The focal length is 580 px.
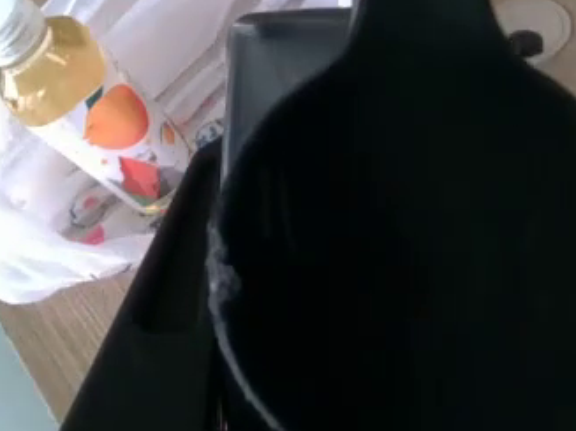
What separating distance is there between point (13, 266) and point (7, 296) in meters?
0.02

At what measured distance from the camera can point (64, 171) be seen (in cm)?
44.4

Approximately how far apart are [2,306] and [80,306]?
0.07m

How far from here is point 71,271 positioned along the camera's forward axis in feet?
1.25

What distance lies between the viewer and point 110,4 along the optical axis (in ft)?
1.40

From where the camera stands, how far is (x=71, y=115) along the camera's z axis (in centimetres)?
31.6

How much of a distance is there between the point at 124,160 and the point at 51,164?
4.57 inches

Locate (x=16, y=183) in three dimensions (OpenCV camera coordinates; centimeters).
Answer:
(-20.8, -2.5, 43.1)

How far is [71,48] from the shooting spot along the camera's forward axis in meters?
0.30

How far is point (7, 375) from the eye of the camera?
1.33m

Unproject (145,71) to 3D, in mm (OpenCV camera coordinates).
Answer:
(-116, -118, 457)

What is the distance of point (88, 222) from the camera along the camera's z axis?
42.7cm

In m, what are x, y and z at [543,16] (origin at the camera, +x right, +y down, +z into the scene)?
(0.175, -0.137, 0.390)

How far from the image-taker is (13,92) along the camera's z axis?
0.997 ft

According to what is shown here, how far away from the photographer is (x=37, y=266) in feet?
1.26
